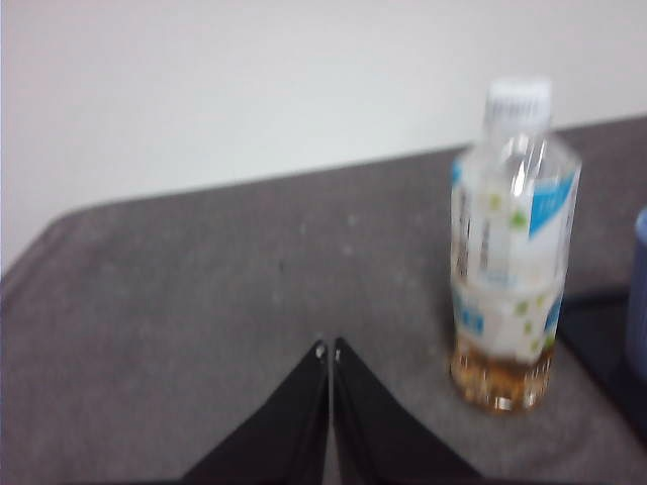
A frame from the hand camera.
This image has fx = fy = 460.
What distance separates the oolong bottle @ (510, 248) from the camera (cm)? 23 centimeters
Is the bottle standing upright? Yes, the bottle is standing upright.
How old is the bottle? Can't tell from the photo.
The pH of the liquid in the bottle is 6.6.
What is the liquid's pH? The liquid's pH is 6.6.
How wide should I open the fingers to get around the oolong bottle @ (510, 248) (cm)? 6 centimeters
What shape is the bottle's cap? The cap is a short cylinder.
